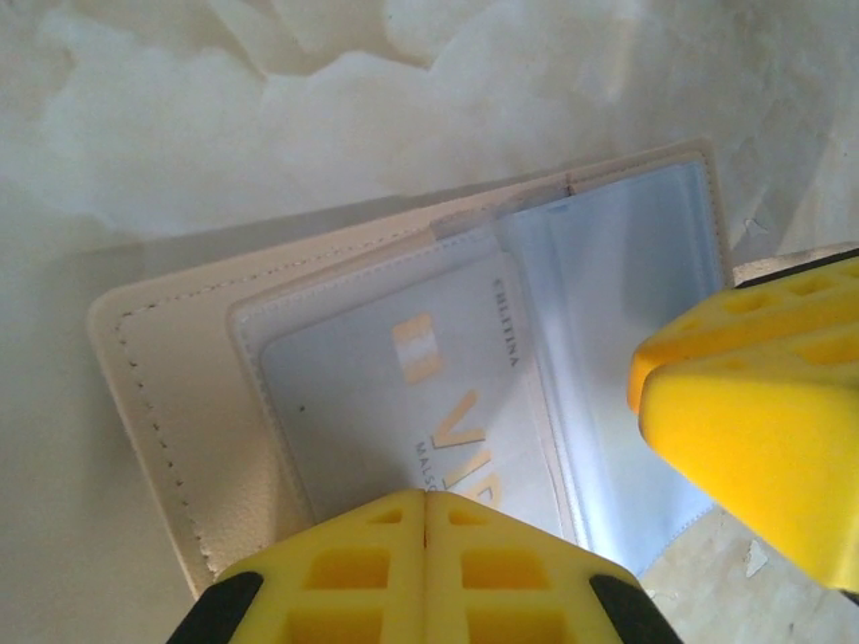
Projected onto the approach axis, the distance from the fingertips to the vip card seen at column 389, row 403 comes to 0.013 metres.
